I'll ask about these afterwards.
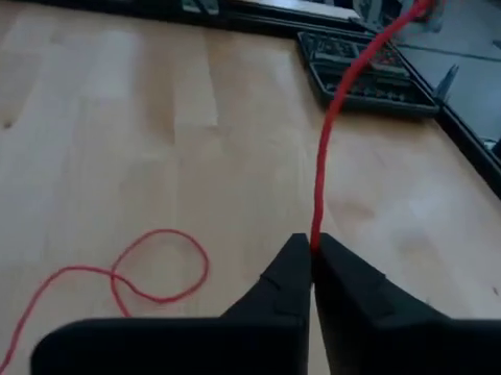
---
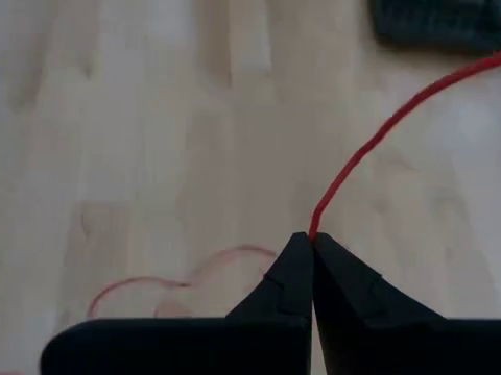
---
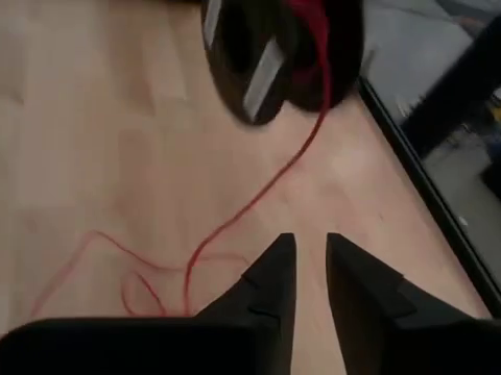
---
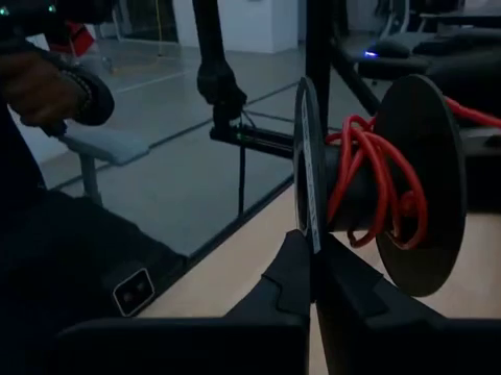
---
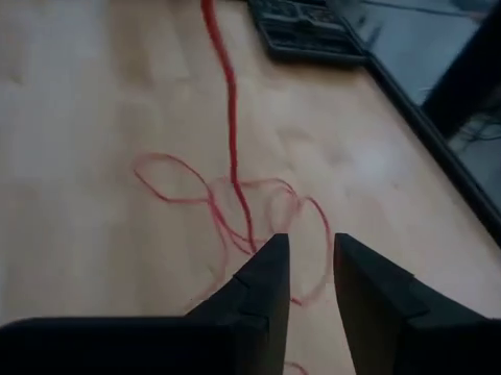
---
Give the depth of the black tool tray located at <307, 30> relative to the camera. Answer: approx. 55.5 centimetres
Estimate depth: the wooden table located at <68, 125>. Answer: approx. 35.0 centimetres
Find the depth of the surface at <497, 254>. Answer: approx. 36.1 centimetres
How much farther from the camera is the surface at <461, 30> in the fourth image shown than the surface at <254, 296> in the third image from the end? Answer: 75.3 centimetres
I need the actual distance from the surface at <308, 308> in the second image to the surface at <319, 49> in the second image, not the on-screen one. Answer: approx. 35.9 centimetres
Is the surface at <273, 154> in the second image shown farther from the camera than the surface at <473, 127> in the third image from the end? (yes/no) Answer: no
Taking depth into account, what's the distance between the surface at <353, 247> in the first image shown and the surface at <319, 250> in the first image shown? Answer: approx. 19.7 centimetres
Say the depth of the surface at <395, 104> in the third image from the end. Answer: approx. 215.5 centimetres
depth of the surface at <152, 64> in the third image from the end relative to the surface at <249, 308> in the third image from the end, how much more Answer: approx. 40.2 centimetres
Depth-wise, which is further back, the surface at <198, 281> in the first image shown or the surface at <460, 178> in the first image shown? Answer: the surface at <460, 178> in the first image shown
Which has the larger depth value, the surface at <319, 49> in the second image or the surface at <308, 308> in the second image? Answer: the surface at <319, 49> in the second image
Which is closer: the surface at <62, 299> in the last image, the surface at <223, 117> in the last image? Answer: the surface at <62, 299> in the last image
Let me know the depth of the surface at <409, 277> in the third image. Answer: approx. 38.2 centimetres
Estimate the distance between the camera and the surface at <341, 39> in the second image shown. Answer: approx. 37.8 centimetres
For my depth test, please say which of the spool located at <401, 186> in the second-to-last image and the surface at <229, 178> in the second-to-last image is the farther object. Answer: the surface at <229, 178> in the second-to-last image
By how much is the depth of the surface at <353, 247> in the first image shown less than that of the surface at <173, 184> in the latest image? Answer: 5.9 centimetres
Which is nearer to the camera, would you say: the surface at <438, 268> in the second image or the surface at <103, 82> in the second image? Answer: the surface at <438, 268> in the second image
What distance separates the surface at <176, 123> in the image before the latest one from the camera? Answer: approx. 318.0 centimetres
